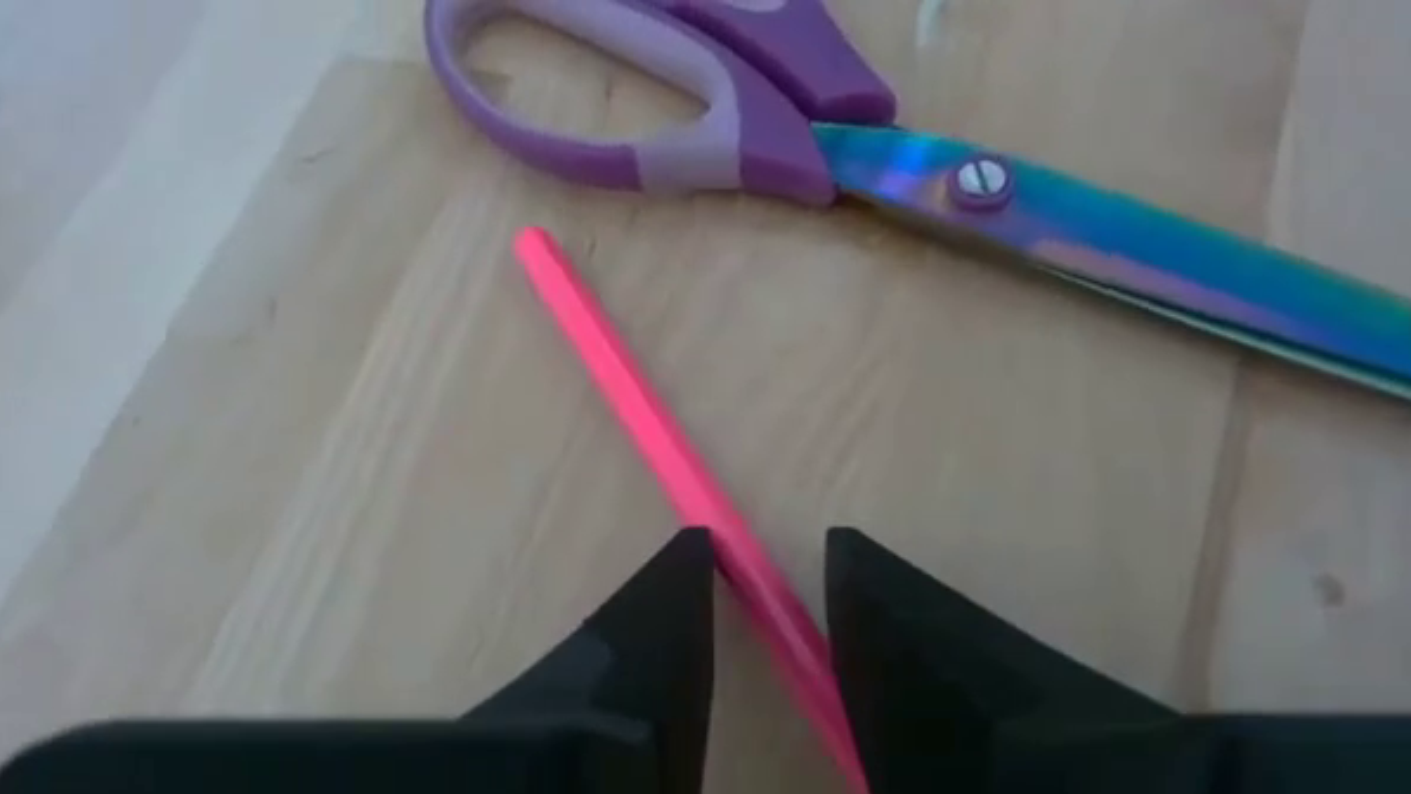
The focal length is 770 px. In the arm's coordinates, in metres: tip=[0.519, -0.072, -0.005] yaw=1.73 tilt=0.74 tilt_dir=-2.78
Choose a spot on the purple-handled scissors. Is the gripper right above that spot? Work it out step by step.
Purple-handled scissors: pixel (674, 154)
Going straight down, the gripper lands at: (771, 564)
Error right in the image ≈ -0.013 m
Error up in the image ≈ 0.067 m
Image right, in the arm's axes = (cos(yaw), sin(yaw)) = (cos(1.73), sin(1.73)) = (-0.159, 0.987)
Image up, in the arm's axes = (-sin(yaw), cos(yaw)) = (-0.987, -0.159)
Move = error right × image right + error up × image up = -0.013 × (-0.159, 0.987) + 0.067 × (-0.987, -0.159) = (-0.064, -0.023) m
Goal = tip + move = (0.519, -0.072) + (-0.064, -0.023) = (0.455, -0.095) m
Length of the move = √((-0.064)² + (-0.023)²) = 0.068 m
Lined up (within 0.02 m)? 0.068 ≥ 0.02, so no
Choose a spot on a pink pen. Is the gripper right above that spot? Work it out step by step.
Pink pen: pixel (625, 388)
Going straight down, the gripper lands at: (771, 564)
Error right in the image ≈ -0.021 m
Error up in the image ≈ 0.028 m
Image right, in the arm's axes = (cos(yaw), sin(yaw)) = (cos(1.73), sin(1.73)) = (-0.159, 0.987)
Image up, in the arm's axes = (-sin(yaw), cos(yaw)) = (-0.987, -0.159)
Move = error right × image right + error up × image up = -0.021 × (-0.159, 0.987) + 0.028 × (-0.987, -0.159) = (-0.024, -0.025) m
Goal = tip + move = (0.519, -0.072) + (-0.024, -0.025) = (0.495, -0.097) m
Length of the move = √((-0.024)² + (-0.025)²) = 0.035 m
Lined up (within 0.02 m)? 0.035 ≥ 0.02, so no
